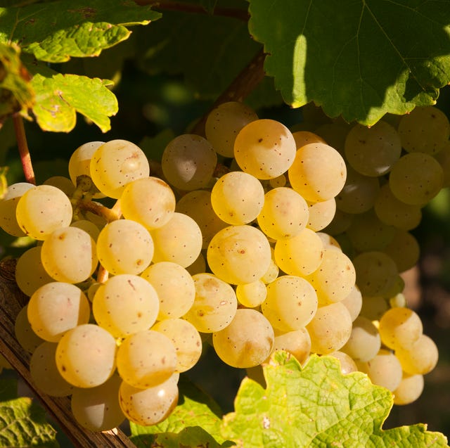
What is the Euclidean distance between the green grape located at (125, 304) and the grape stem located at (23, 148)?
The distance of the green grape located at (125, 304) from the grape stem located at (23, 148) is about 0.050 m.
The green leaf located at (185, 423) is how far from the camera?
In this image, the depth of the green leaf located at (185, 423) is roughly 0.245 m.
What's the depth to the green grape located at (125, 304)?
From the lens, the green grape located at (125, 304) is about 0.195 m away.
what depth is the grape stem located at (23, 148) at
The depth of the grape stem located at (23, 148) is 0.221 m.
What depth does the camera see the spot at pixel (217, 279) at?
The spot at pixel (217, 279) sits 0.217 m from the camera.
